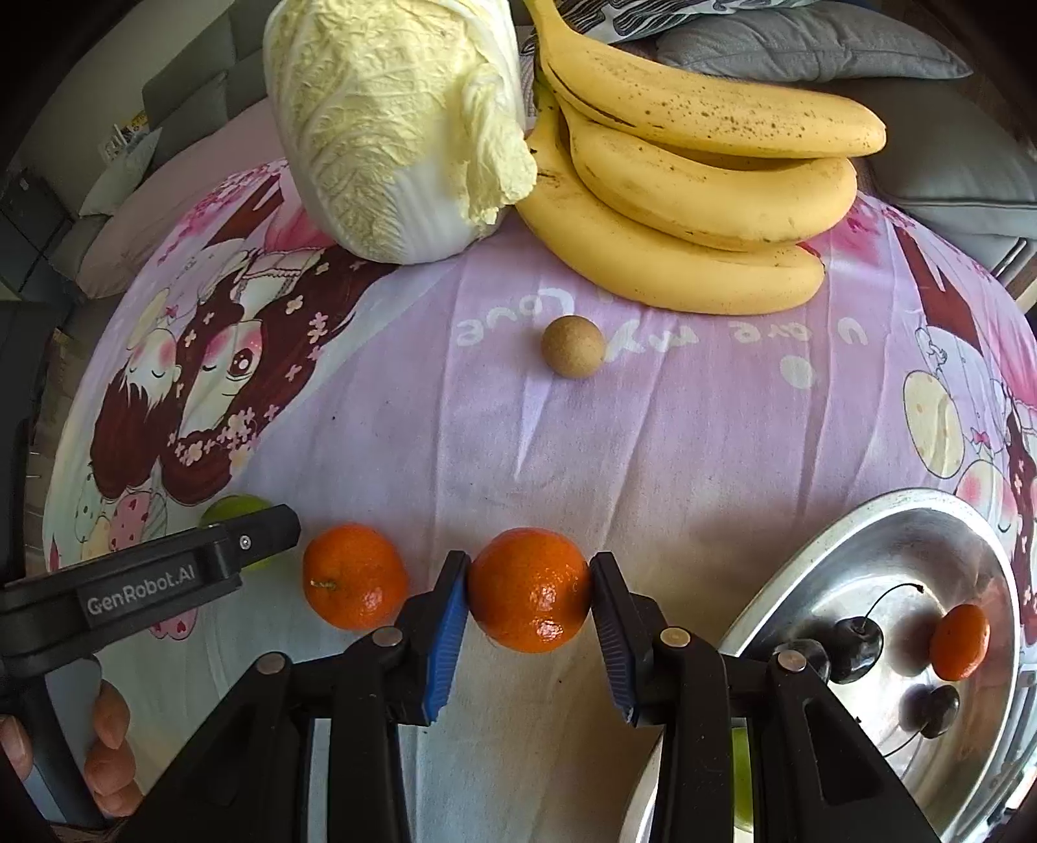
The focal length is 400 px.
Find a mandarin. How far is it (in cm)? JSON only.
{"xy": [529, 589], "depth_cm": 9.9}
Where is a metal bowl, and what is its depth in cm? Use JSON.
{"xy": [843, 551], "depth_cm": 10.4}
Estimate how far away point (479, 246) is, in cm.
19.1
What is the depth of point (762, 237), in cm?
12.5
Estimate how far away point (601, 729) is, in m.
0.118
